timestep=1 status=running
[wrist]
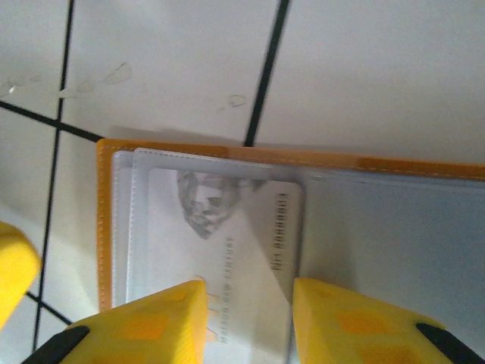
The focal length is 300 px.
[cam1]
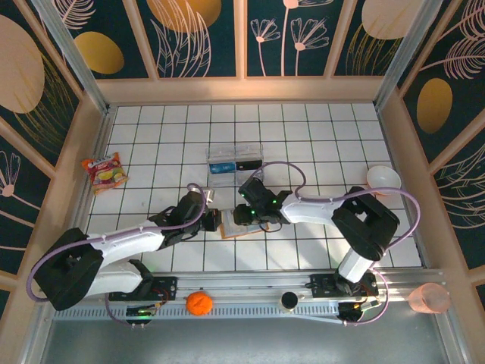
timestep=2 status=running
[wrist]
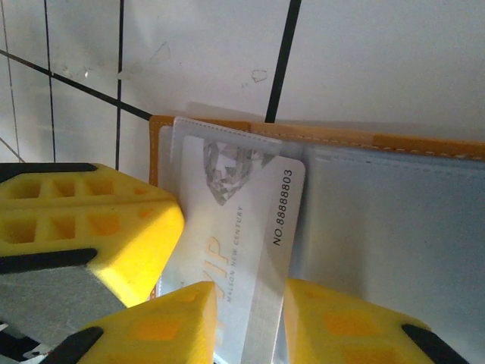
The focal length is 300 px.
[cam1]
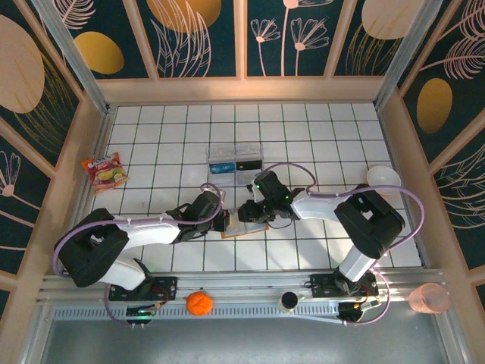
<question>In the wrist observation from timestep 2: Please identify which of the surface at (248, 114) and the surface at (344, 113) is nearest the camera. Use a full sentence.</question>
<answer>Between the surface at (344, 113) and the surface at (248, 114), the nearer to the camera turns out to be the surface at (344, 113).</answer>
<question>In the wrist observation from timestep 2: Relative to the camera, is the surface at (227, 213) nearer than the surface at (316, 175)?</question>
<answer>no</answer>
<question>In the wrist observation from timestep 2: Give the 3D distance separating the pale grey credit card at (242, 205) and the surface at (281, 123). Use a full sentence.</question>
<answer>The vector from the pale grey credit card at (242, 205) to the surface at (281, 123) has a length of 3.1 centimeters.</answer>
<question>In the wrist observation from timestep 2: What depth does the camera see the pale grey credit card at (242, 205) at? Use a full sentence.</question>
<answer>As far as I can tell, the pale grey credit card at (242, 205) is 10.3 centimeters from the camera.</answer>
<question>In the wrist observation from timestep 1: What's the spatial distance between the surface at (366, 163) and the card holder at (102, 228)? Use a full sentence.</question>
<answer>The straight-line distance between the surface at (366, 163) and the card holder at (102, 228) is 11.4 centimeters.</answer>
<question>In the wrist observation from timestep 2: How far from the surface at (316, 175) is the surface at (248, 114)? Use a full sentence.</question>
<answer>The Euclidean distance from the surface at (248, 114) to the surface at (316, 175) measures 3.6 centimeters.</answer>
